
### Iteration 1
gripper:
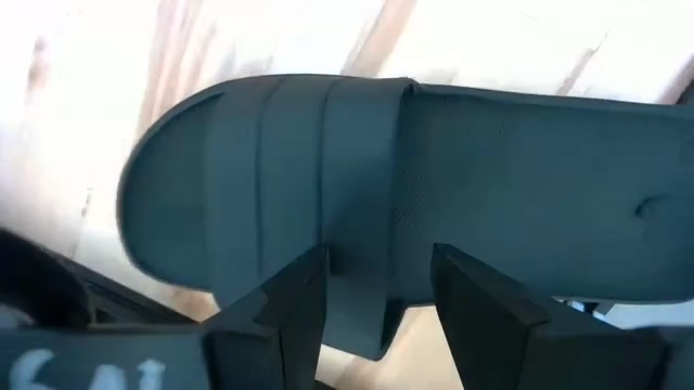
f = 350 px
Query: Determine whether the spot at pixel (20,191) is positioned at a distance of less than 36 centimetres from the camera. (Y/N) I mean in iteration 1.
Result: Y
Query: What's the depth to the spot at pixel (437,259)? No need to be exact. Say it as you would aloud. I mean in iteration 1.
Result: ten centimetres

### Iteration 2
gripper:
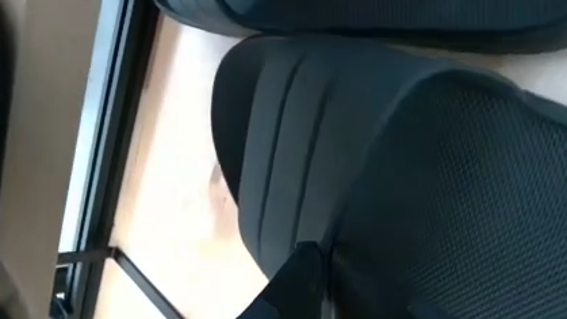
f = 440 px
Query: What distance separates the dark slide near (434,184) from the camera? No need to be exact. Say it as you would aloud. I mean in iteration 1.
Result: thirteen centimetres

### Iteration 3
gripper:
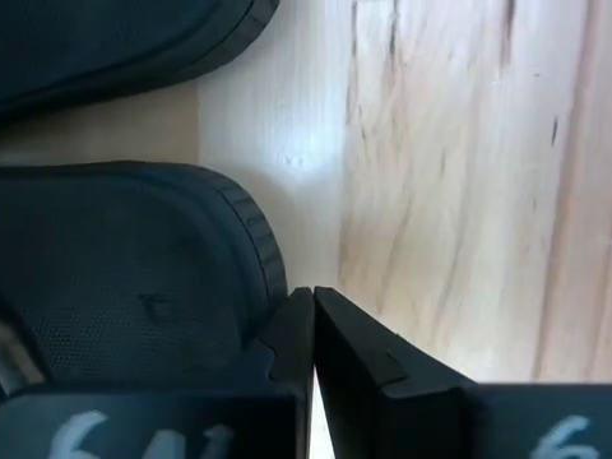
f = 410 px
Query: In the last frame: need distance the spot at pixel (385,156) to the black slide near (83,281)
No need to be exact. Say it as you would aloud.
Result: ten centimetres
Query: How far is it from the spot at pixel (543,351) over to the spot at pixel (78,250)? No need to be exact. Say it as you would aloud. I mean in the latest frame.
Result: thirteen centimetres
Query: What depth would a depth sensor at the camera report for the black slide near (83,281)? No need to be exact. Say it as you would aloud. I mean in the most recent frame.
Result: twelve centimetres
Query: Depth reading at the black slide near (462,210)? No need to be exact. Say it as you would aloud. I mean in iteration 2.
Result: fourteen centimetres
